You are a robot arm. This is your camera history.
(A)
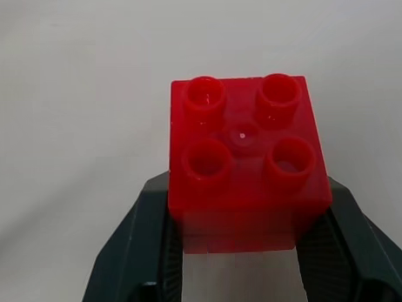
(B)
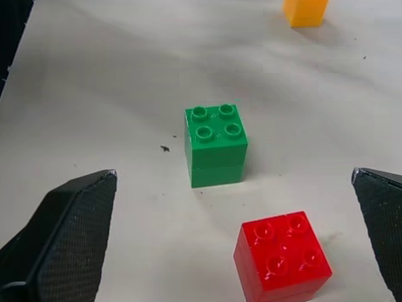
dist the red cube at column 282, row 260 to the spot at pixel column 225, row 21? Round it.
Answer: 9 in.
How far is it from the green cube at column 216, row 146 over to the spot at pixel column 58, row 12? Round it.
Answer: 9 in.
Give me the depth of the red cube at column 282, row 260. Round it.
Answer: 5 in.
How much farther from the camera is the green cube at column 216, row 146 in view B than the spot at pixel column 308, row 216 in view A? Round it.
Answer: 4 in.
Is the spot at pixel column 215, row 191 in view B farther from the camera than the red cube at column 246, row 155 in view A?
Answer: Yes.
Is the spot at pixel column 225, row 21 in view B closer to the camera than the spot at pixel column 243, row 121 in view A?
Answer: No.
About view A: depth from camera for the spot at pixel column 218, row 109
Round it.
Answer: 3 in.
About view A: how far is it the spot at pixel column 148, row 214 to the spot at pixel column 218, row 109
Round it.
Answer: 1 in.
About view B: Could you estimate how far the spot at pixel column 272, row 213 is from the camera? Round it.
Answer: 7 in.
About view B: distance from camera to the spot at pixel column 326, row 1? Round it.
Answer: 11 in.
